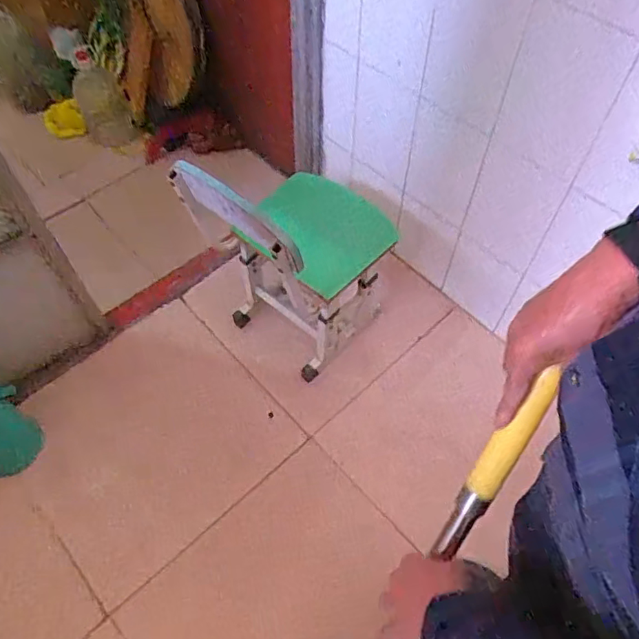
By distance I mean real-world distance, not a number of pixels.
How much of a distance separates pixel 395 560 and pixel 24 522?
0.89 metres

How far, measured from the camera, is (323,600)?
1259 millimetres

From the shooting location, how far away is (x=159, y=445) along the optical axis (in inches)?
56.08

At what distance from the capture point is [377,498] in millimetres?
1333

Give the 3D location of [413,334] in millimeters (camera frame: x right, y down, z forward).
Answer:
(259, 41, 1482)

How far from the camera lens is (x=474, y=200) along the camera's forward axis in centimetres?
125.8

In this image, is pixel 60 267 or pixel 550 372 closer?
pixel 550 372

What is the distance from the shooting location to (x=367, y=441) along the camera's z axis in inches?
54.20

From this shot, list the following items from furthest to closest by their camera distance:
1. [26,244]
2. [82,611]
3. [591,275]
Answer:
[82,611] > [26,244] > [591,275]

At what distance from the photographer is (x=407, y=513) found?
133.0cm

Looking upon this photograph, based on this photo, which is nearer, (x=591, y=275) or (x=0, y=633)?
(x=591, y=275)

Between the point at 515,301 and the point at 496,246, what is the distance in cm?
20.5

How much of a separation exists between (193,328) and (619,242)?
1.21 metres

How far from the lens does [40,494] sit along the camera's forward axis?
1.28 meters

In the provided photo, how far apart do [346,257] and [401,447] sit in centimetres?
51.8

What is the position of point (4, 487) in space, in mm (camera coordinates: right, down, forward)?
(-732, 389, 1249)

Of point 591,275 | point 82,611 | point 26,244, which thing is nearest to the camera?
point 591,275

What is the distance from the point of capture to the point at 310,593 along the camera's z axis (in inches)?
49.69

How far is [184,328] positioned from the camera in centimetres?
147.9

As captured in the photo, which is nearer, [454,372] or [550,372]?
[550,372]

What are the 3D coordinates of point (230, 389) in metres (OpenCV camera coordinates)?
(-0.245, 0.192, 1.479)

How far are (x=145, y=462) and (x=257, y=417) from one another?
311 mm

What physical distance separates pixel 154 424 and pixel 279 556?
46.6 centimetres
